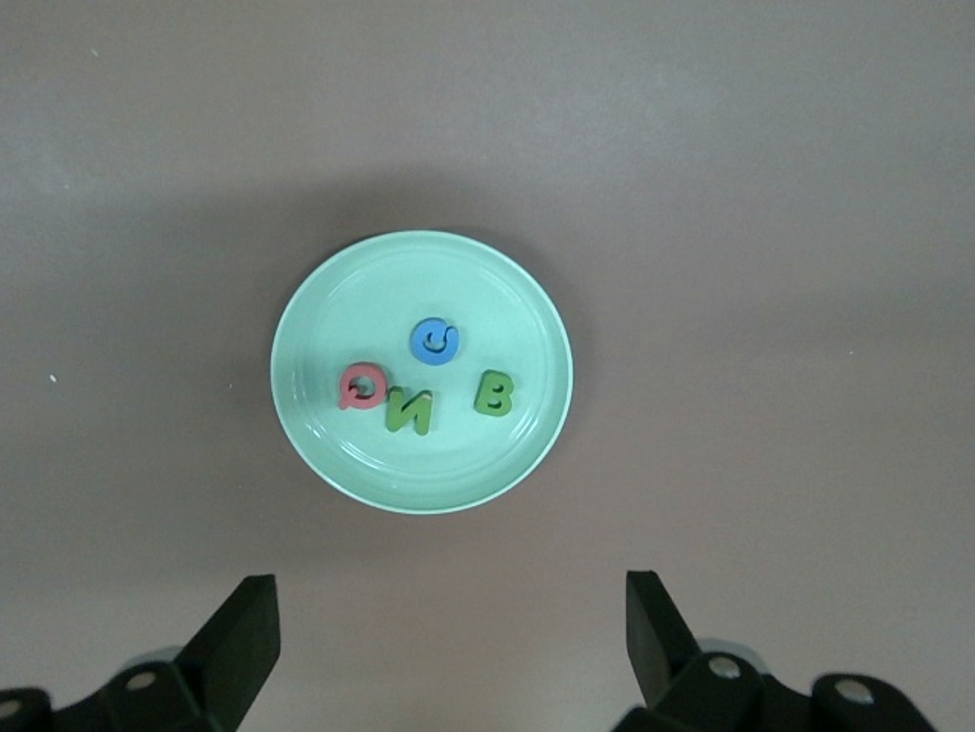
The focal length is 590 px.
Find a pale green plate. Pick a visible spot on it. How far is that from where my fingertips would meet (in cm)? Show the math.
Where the fingertips would meet: pixel (452, 583), depth ≈ 16.4 cm
Pale green plate: pixel (360, 304), depth ≈ 39.0 cm
Forward = object depth - fingertip depth = 39.0 - 16.4 = 22.6 cm
Right of the fingertips ≈ -7.6 cm
Down from the fingertips ≈ -10.2 cm
Total distance = √(forward² + right² + down²) = √(22.6² + (-7.6)² + (-10.2)²) = 25.9 cm
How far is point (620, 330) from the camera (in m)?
0.411
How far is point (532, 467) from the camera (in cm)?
41.4
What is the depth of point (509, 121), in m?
0.364
